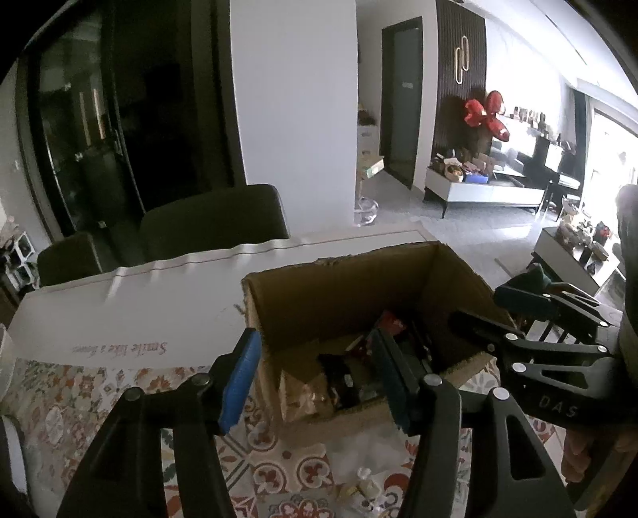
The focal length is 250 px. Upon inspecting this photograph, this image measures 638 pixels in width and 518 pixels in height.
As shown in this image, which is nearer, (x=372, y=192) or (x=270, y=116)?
(x=270, y=116)

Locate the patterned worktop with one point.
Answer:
(279, 474)

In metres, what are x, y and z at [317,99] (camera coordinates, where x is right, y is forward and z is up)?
(0.006, 0.975, 0.832)

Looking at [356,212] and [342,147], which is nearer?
[342,147]

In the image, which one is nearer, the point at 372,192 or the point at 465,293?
the point at 465,293

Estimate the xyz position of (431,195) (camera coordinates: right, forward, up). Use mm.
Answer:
(1183, 2228, 773)

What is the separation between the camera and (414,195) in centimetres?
248.5

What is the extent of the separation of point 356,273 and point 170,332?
1.073 ft

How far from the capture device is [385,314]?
12.62 inches

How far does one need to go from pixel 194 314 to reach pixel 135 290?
0.647 ft

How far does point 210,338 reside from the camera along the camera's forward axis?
354 millimetres

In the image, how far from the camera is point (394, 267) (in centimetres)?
27.3

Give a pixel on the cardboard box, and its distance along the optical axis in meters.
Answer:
[339,295], 0.278 meters

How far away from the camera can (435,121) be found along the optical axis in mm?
1806

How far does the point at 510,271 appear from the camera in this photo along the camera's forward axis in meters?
1.510

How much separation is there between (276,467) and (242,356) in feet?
0.733

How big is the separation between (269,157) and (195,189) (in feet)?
1.750

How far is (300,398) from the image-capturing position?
26.5 cm

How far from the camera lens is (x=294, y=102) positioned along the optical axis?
96.5cm
